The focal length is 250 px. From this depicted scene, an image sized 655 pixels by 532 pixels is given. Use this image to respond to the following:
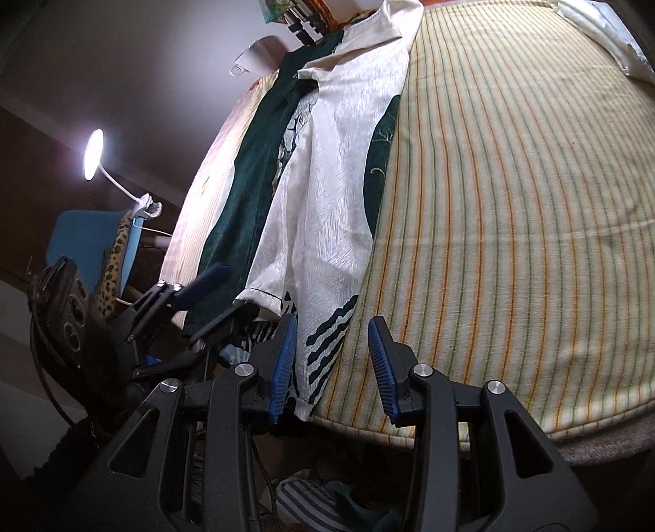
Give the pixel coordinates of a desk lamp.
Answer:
(94,160)

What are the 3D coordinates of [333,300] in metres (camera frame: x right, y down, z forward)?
(0.003, 0.024, 0.145)

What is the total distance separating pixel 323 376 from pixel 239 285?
124 mm

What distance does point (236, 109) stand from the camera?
0.535 meters

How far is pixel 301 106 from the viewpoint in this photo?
0.282 m

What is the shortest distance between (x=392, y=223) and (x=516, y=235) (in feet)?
0.246

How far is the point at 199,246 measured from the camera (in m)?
0.319

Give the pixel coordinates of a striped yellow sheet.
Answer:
[511,184]

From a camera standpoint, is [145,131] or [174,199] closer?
[145,131]

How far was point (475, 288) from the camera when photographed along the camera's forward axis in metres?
0.109

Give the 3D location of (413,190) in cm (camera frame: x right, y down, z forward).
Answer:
(5.4, -4.3, 14.9)

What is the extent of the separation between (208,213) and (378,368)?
33.2 centimetres

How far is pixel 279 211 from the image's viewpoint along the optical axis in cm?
21.9

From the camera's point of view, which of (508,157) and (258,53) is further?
(258,53)

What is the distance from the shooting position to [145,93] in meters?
0.621

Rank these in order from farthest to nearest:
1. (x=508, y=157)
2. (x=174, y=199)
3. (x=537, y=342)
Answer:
(x=174, y=199)
(x=508, y=157)
(x=537, y=342)

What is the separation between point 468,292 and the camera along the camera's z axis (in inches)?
4.33

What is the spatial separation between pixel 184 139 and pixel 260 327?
1.121 meters

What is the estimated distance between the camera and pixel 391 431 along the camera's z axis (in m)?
0.105
